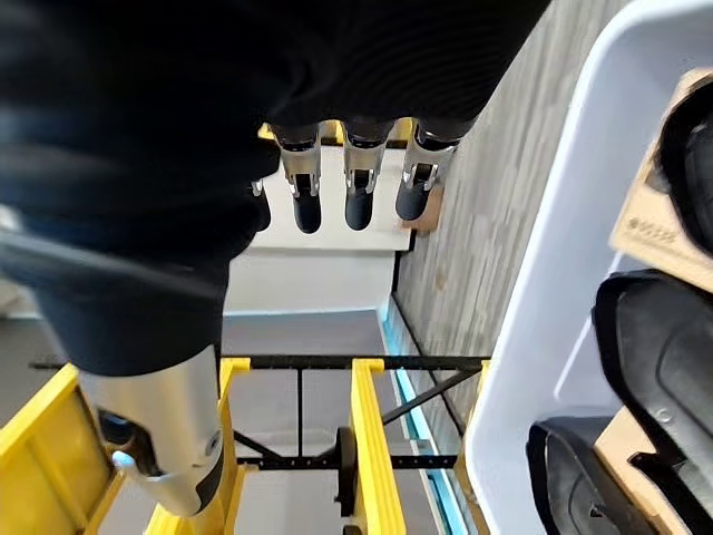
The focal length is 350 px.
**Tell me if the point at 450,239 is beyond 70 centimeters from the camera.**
Yes.

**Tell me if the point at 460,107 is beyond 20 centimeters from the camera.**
No.

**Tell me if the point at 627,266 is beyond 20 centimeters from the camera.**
Yes.

